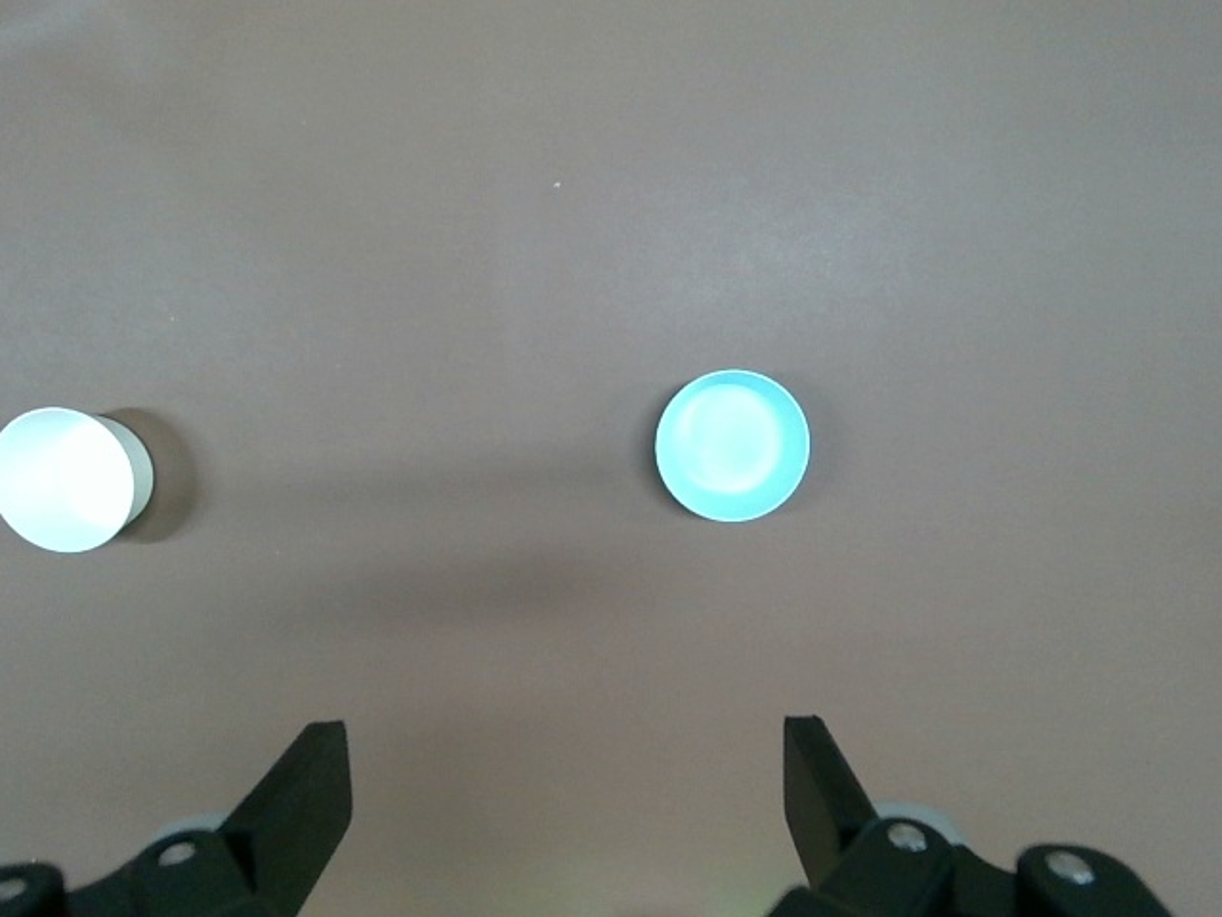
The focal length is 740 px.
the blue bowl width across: 0.122 meters
